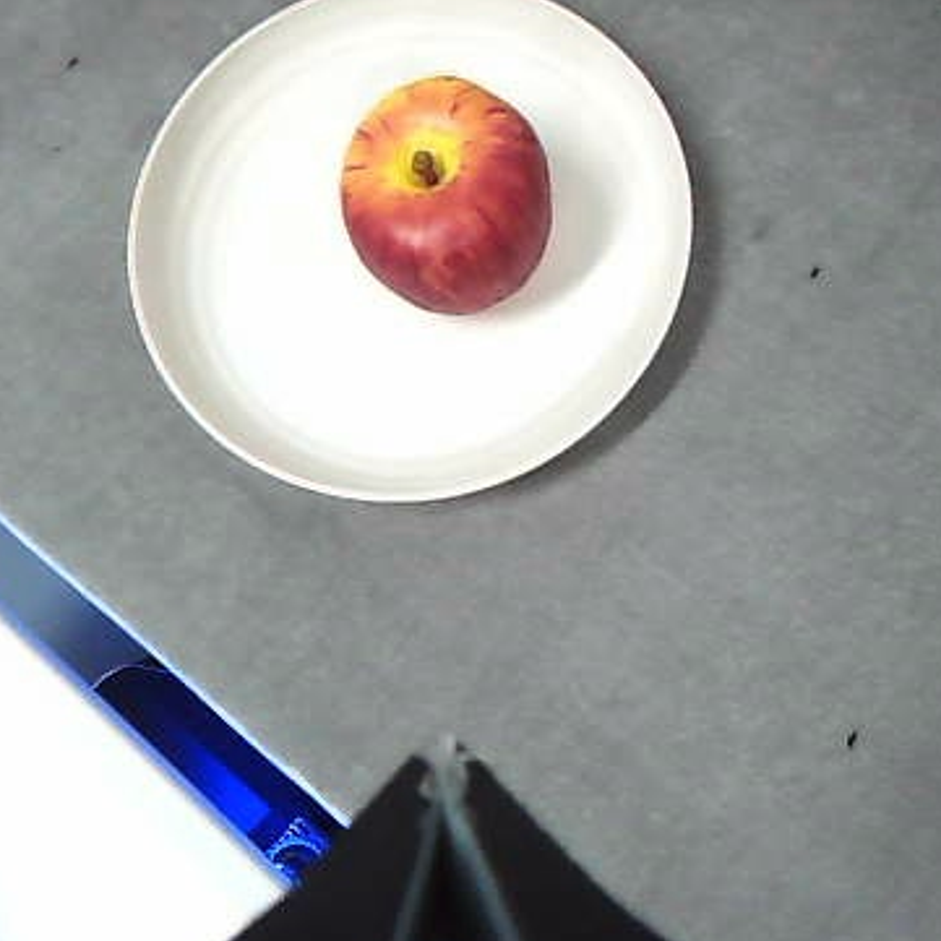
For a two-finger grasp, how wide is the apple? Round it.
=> 3 inches
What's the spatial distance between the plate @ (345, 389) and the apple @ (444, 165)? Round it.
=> 3 inches
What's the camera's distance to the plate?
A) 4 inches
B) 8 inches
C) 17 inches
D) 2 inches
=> C
